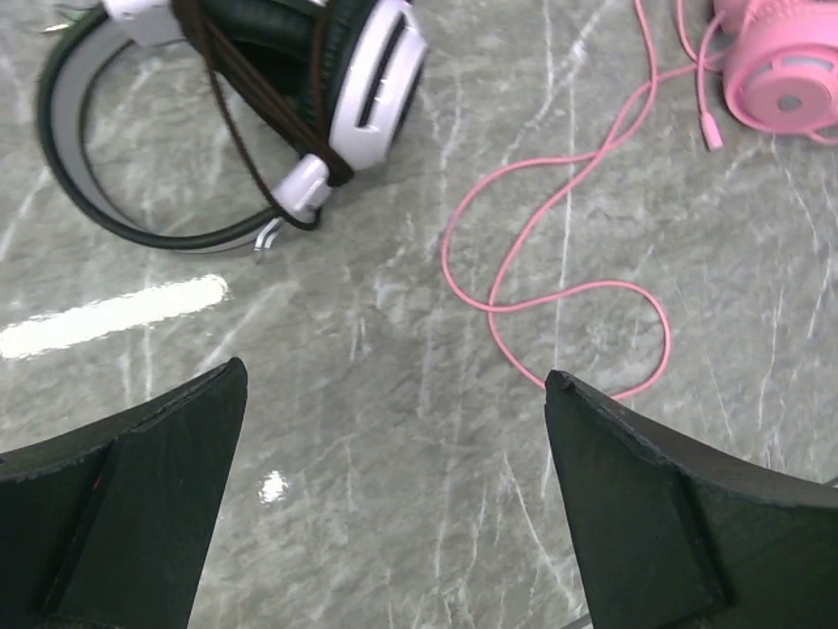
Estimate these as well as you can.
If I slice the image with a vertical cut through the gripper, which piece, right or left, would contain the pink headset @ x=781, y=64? Right.
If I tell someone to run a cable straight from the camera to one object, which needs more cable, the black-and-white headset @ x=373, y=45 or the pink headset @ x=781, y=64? The pink headset.
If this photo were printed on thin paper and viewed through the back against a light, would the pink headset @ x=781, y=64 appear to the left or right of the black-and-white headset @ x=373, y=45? Left.
